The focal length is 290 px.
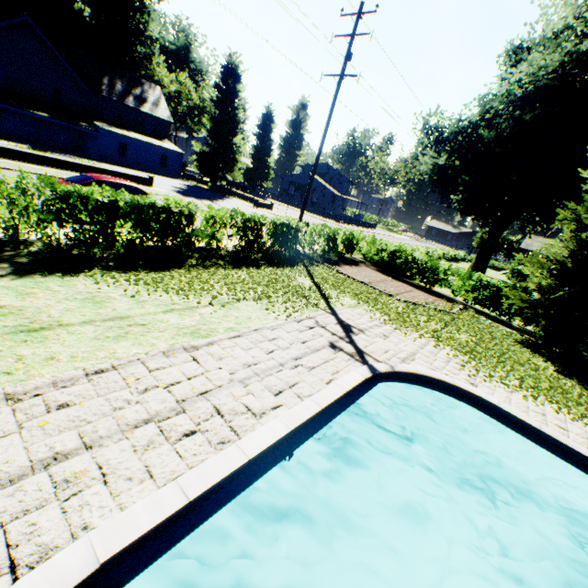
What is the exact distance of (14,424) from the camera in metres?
3.34

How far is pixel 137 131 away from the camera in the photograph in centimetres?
3828

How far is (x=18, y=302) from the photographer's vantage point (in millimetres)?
5406

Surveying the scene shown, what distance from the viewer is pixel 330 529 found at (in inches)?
244

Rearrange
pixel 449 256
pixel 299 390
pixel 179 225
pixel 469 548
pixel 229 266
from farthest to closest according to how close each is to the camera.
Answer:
1. pixel 449 256
2. pixel 229 266
3. pixel 179 225
4. pixel 469 548
5. pixel 299 390

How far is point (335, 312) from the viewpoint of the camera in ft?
31.4

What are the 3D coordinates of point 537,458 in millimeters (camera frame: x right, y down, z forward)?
(5393, 3646, 6500)

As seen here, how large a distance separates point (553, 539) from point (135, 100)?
51.6 metres

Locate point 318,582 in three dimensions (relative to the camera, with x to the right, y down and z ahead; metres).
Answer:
(0.44, 5.17, 5.26)

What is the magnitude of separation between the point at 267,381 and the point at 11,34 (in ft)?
145

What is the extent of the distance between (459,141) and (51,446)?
110 feet

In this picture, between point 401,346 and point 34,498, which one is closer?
point 34,498

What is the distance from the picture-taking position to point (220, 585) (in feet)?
16.1

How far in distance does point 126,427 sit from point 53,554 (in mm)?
1343

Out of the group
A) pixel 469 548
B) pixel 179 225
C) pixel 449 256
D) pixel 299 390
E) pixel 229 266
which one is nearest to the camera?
pixel 299 390

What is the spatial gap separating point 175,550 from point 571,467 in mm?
7723

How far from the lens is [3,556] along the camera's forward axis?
7.70 feet

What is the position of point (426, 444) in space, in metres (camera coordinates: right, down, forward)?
(3.55, 4.01, 7.86)

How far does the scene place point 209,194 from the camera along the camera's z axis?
33.5m

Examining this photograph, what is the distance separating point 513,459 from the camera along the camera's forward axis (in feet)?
22.3

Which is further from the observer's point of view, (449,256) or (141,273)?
(449,256)

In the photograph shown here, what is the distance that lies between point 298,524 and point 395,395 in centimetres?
359

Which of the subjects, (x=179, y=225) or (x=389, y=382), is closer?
(x=389, y=382)
